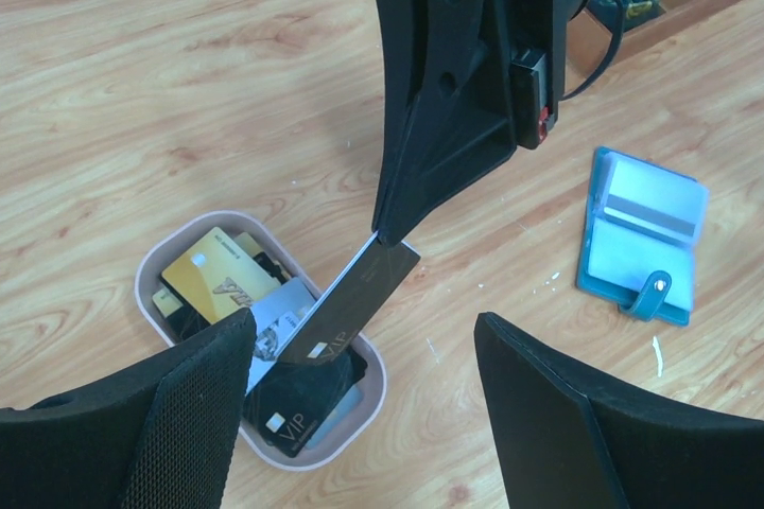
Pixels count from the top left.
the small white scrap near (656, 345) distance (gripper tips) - 35.1 cm
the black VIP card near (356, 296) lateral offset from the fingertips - Left 0.5 cm
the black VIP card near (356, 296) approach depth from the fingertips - 5.7 cm
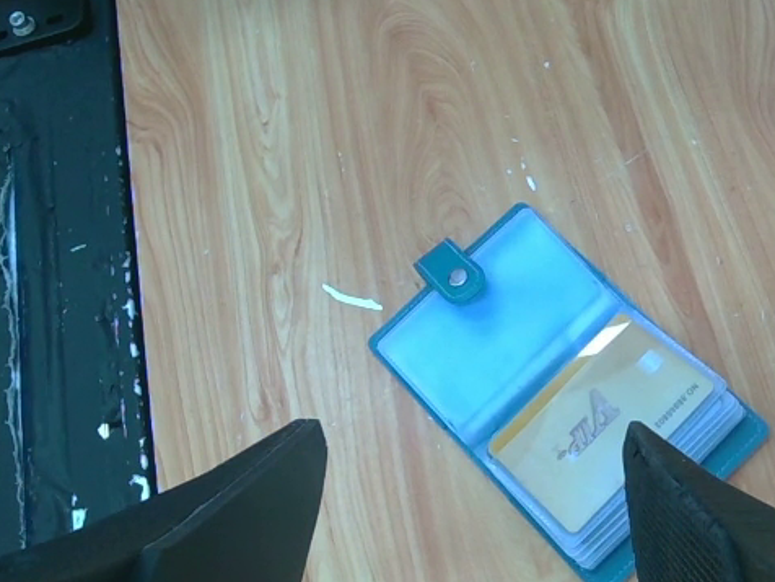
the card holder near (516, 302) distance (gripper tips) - 17.8 cm
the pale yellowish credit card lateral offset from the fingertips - Right 6.3 cm
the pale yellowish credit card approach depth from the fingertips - 10.1 cm
